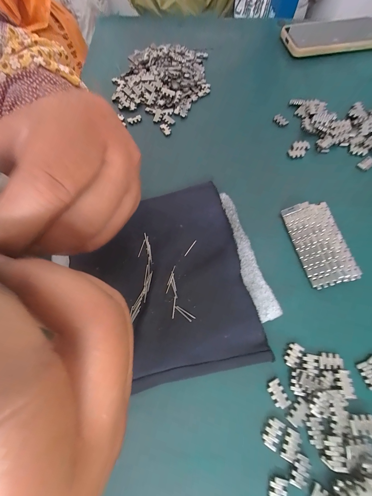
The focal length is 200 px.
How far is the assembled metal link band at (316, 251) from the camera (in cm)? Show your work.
Endpoints: (300, 203), (338, 284)
Actual size ≈ 9.1 cm
Size in the image = √((338 − 300)² + (284 − 203)²) = 89 px
Depth = focal length × actual size ÷ size in the image = 200 × 9.1 ÷ 89 = 20.4 cm
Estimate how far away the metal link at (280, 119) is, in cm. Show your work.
Endpoints: (274, 115), (286, 125)
Actual size ≈ 2.1 cm
Size in the image = √((286 − 274)² + (125 − 115)²) = 16 px
Depth = focal length × actual size ÷ size in the image = 200 × 2.1 ÷ 16 = 26.2 cm
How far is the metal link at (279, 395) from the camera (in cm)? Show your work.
Endpoints: (270, 380), (285, 408)
Actual size ≈ 2.7 cm
Size in the image = √((285 − 270)² + (408 − 380)²) = 32 px
Depth = focal length × actual size ÷ size in the image = 200 × 2.7 ÷ 32 = 16.9 cm
